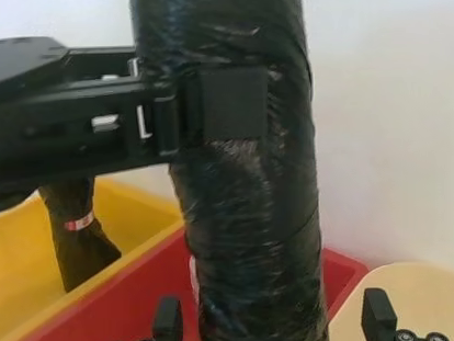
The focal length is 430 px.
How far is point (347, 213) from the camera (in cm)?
38.6
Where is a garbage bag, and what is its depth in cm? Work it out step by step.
Location: (247, 191)
Edges: (177, 193), (315, 175)
Span in pixels = sqrt((315 - 177)^2 + (193 - 175)^2) = 139 px
True span ≈ 4.3 cm
Depth = focal length * true span / span in pixels = 430 * 4.3 / 139 = 13.3 cm
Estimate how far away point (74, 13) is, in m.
0.438
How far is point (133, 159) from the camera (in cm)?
9.9
